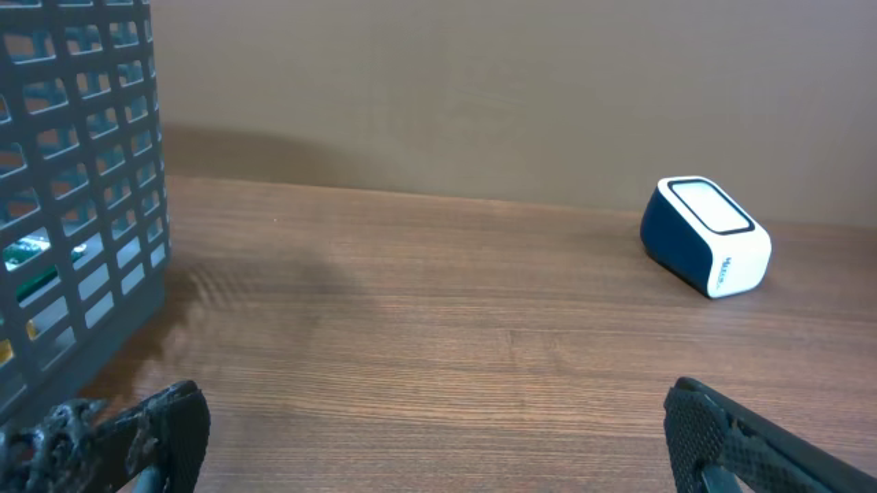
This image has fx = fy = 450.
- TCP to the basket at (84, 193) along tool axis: 0.17 m
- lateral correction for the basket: left
